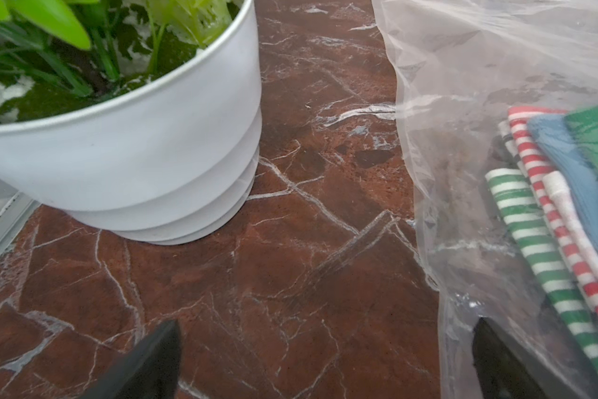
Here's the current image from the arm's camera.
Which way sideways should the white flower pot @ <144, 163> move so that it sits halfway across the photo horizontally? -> right
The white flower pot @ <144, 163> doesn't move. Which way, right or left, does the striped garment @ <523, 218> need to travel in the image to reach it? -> left
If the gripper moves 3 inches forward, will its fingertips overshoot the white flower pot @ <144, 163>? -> yep
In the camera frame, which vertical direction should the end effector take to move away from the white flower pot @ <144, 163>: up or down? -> down
